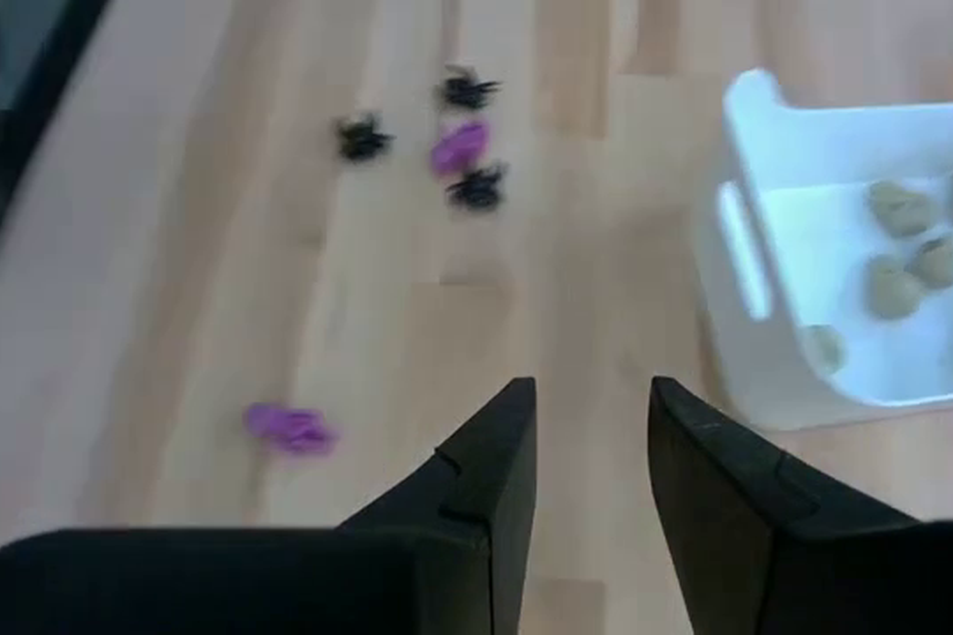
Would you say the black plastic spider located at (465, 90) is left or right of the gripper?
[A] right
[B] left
[B] left
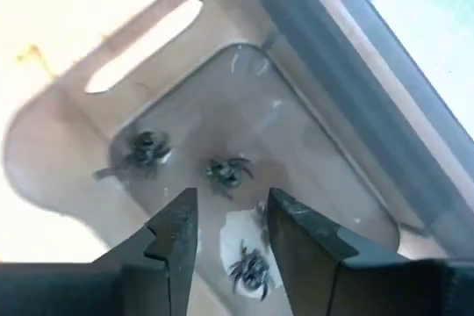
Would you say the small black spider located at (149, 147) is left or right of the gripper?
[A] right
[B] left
[B] left
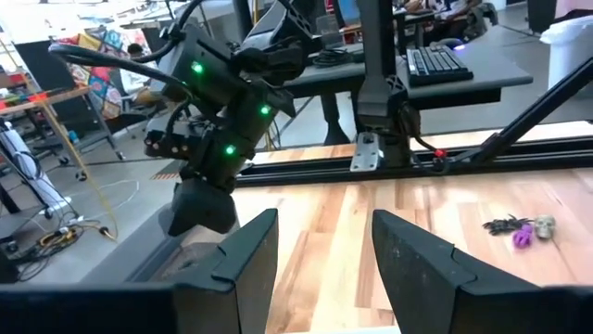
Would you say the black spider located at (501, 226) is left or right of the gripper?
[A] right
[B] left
[A] right
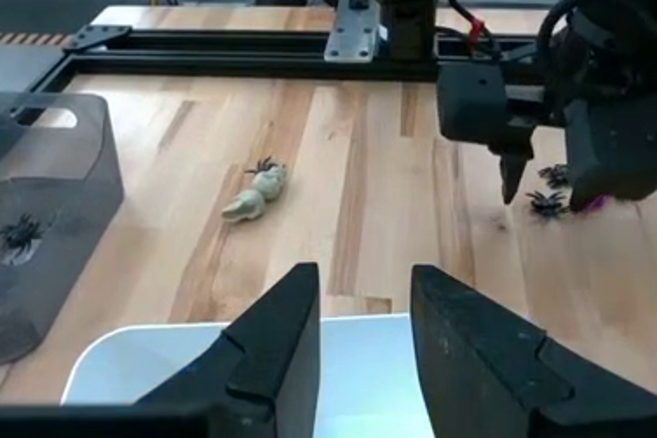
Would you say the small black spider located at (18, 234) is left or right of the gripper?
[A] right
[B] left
[B] left
